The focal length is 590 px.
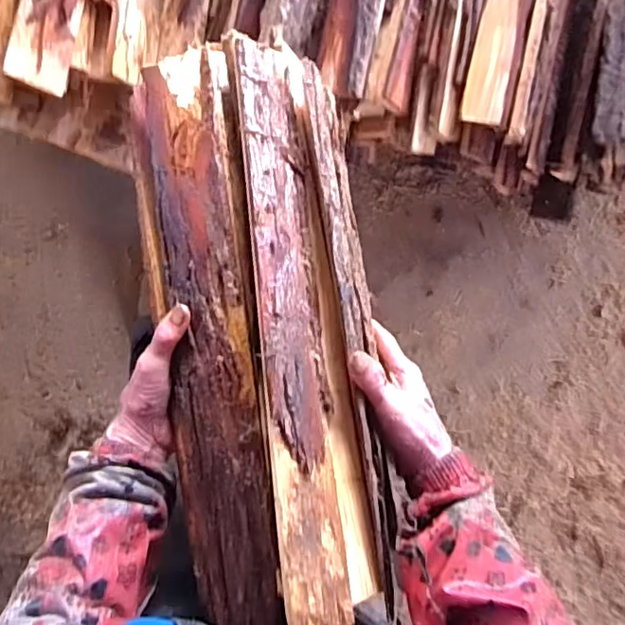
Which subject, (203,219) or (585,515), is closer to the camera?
(203,219)

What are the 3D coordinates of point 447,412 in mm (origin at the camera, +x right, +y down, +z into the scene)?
(313, 232, 1402)

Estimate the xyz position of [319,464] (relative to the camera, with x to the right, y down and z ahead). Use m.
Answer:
(0.005, 0.115, 0.451)

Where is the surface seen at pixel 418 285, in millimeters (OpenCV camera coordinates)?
(243, -64, 1374)

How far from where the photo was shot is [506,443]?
1.441m

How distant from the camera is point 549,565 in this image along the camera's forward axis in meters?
1.460

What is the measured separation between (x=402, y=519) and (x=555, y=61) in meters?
0.721

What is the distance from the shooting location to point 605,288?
1.459m

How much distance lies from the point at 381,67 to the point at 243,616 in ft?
2.197

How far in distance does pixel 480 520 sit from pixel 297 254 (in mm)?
255

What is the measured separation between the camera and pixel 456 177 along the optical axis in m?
1.361

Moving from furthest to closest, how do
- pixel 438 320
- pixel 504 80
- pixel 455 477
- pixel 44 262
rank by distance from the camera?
pixel 438 320 → pixel 44 262 → pixel 504 80 → pixel 455 477

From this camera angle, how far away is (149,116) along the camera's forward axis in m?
0.532

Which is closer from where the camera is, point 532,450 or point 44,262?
point 44,262

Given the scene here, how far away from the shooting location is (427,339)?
4.519 ft

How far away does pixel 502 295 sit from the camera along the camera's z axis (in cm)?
140.9

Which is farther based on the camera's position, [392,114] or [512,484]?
[512,484]

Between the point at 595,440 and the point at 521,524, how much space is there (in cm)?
27.2

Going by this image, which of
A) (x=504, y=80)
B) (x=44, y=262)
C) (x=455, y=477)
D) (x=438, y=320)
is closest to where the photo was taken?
(x=455, y=477)

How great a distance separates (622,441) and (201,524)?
1333mm

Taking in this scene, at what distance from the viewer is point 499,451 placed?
143.7 cm

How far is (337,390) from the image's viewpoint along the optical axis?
500 mm

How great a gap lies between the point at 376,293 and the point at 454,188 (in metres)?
0.302
